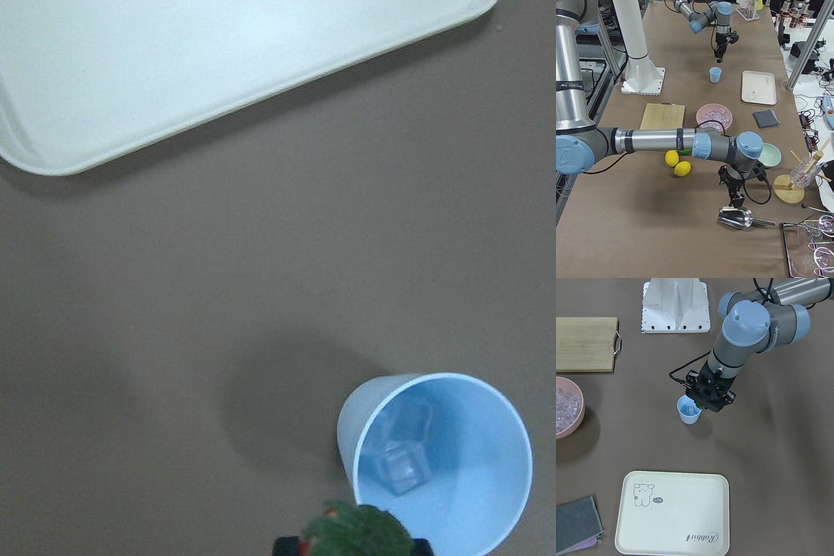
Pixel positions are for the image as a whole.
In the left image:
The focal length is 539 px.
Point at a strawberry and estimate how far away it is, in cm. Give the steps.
Pixel: (354, 533)
Opposite edges: (305, 528), (406, 528)
Span in pixels = 406 − 305 = 101 px
Real span ≈ 2.7 cm
Distance = focal length × real span / span in pixels = 539 × 2.7 / 101 = 14.4 cm
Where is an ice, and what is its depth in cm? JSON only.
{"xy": [401, 463], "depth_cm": 28.3}
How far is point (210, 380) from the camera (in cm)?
28.5
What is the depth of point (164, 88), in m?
0.291
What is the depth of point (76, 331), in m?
0.276
